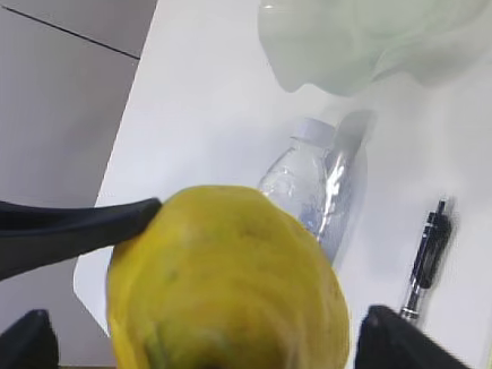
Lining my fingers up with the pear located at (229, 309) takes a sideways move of 6 mm to the right.
